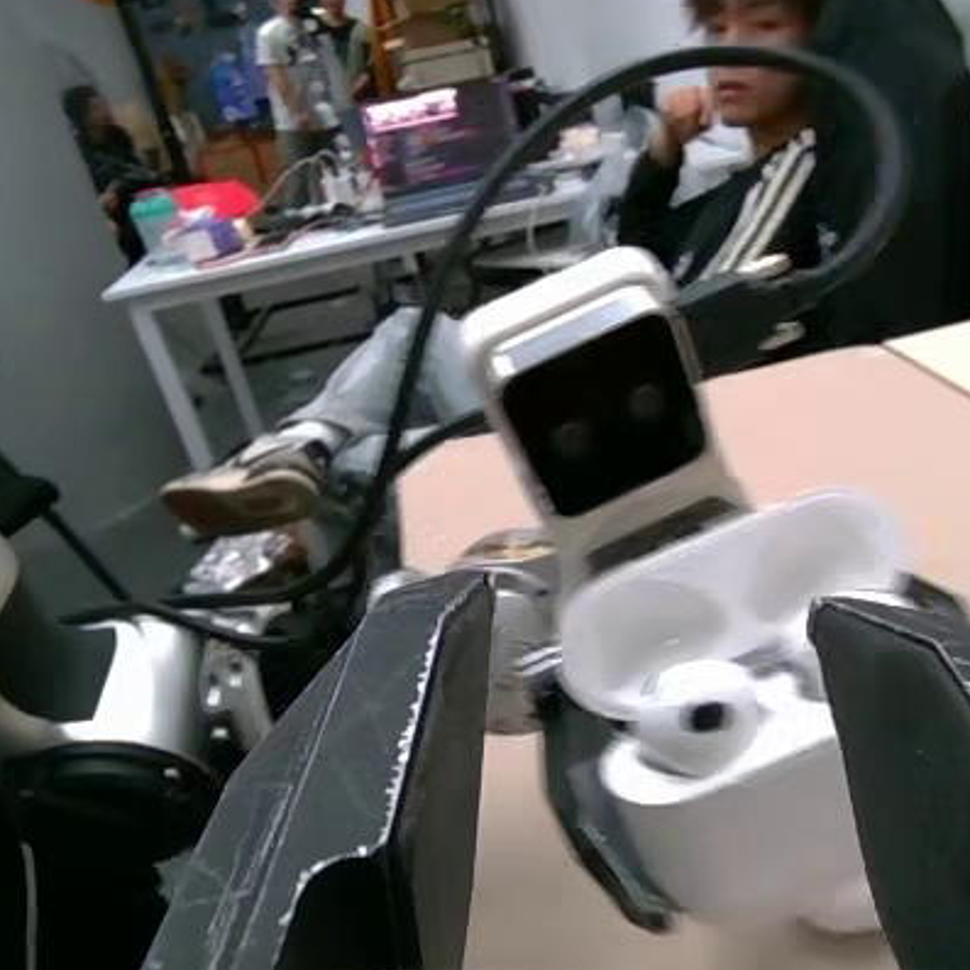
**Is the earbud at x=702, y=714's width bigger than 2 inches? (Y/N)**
N.

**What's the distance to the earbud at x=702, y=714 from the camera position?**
It's roughly 13.1 centimeters from the lens.

